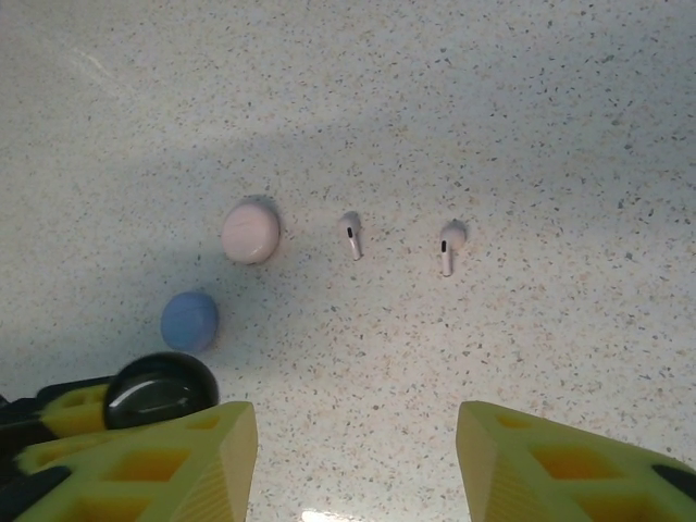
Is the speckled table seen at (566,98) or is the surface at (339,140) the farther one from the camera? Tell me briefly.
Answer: The surface at (339,140) is deeper.
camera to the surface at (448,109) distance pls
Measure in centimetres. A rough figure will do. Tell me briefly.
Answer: It's about 30 centimetres away.
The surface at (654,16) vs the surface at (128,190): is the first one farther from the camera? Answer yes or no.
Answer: no
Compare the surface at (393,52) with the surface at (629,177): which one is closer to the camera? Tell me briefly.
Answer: That would be the surface at (629,177).
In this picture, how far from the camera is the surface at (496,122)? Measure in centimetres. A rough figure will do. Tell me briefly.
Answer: The camera is 29 centimetres from the surface at (496,122).
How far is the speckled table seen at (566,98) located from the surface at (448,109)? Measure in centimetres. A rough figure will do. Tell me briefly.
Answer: Best guess: 8 centimetres.
